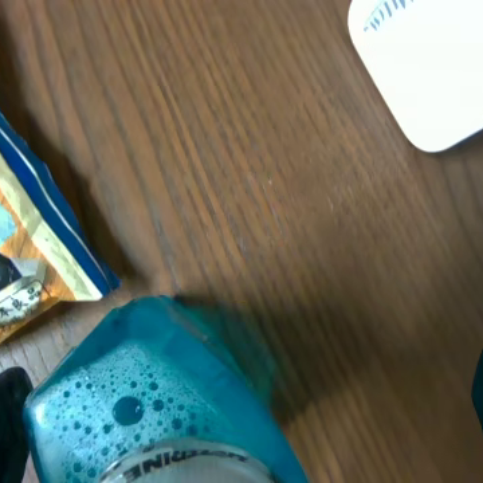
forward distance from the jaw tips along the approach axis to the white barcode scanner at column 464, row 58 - 11 centimeters
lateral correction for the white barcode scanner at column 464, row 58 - right
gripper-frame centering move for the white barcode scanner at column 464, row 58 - right by 8 centimeters, up by 7 centimeters
